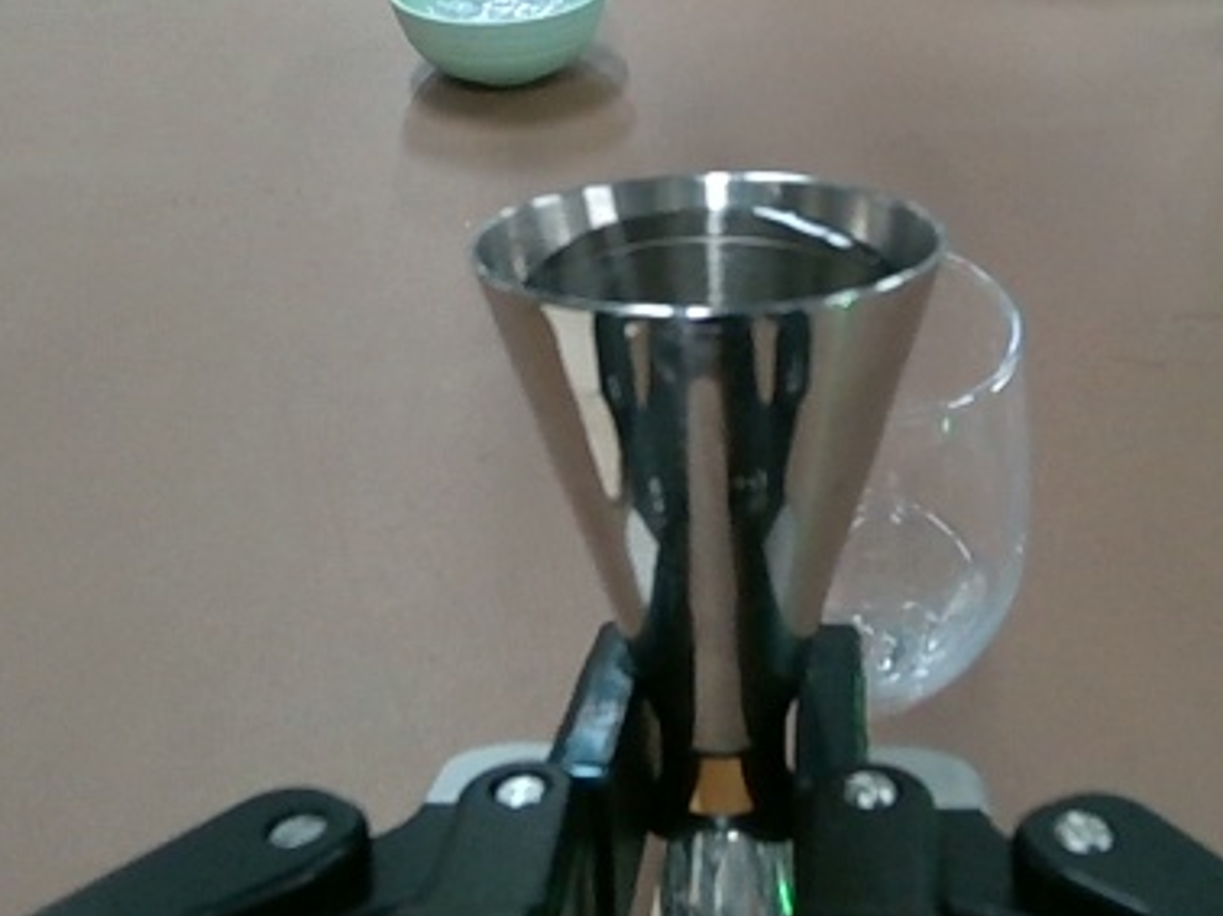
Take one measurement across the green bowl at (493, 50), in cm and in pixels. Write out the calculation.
Actual size ≈ 11.8 cm
Edge pixels: (396, 14), (600, 14)
Apparent size = 600 - 396 = 204 px
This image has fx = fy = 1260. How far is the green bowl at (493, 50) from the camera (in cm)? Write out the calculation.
Distance = focal length * actual size / apparent size = 1260 * 11.8 / 204 = 72.9 cm
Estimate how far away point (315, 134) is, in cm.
72.3
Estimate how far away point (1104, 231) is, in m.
0.652
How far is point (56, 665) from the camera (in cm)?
40.9
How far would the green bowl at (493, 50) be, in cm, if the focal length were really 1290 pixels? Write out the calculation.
Distance = focal length * actual size / apparent size = 1290 * 11.8 / 204 = 74.6 cm
